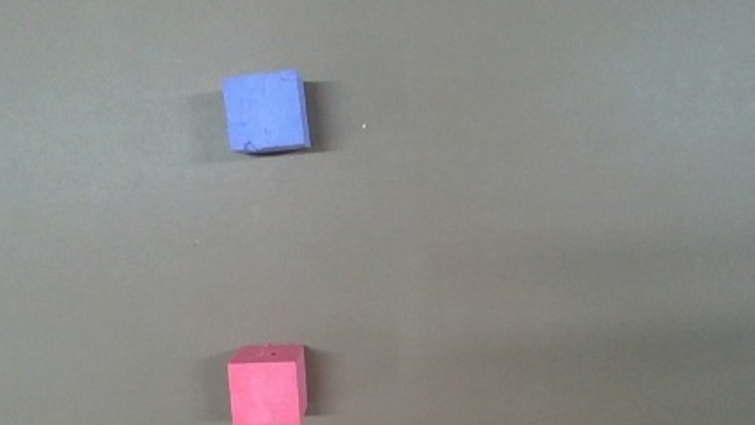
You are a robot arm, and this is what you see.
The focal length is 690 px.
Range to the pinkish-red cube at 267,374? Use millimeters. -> Somewhere near 595 mm.
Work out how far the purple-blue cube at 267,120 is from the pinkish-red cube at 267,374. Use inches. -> I get 8.4 in.
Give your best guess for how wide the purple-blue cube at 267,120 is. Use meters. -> Maybe 0.062 m.
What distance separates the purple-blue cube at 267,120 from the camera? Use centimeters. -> Estimated at 55.9 cm.
